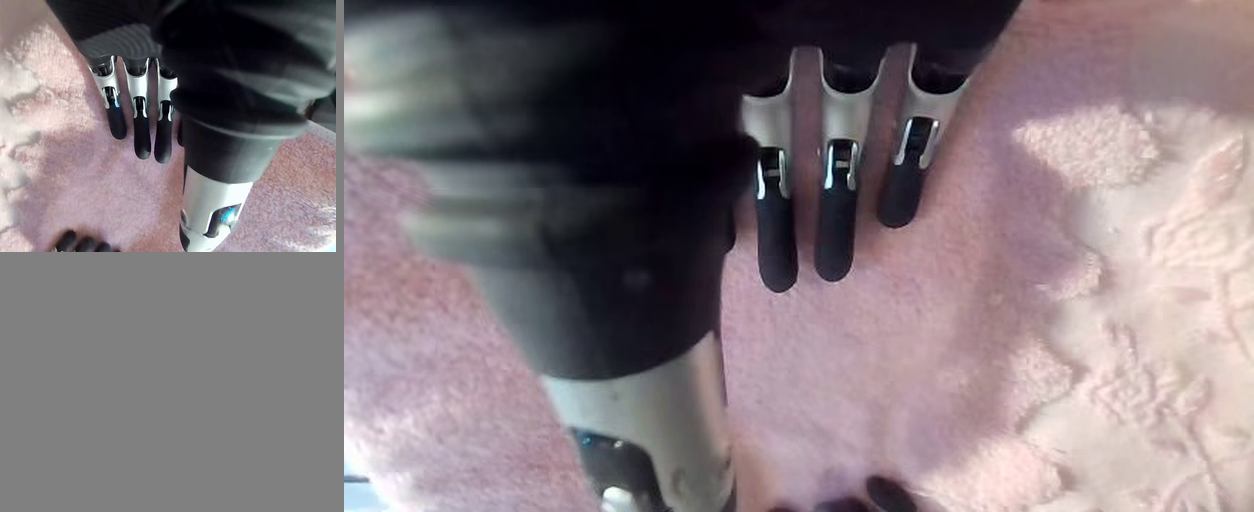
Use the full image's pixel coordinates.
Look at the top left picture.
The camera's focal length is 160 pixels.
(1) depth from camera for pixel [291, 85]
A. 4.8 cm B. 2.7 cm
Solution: A
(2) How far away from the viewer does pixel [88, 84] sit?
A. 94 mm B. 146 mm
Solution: B
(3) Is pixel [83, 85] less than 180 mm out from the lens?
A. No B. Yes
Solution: B
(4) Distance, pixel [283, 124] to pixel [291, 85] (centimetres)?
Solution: 1.3 cm
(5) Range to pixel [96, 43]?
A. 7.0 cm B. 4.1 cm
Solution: A
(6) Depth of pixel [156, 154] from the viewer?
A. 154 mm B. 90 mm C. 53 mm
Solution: A
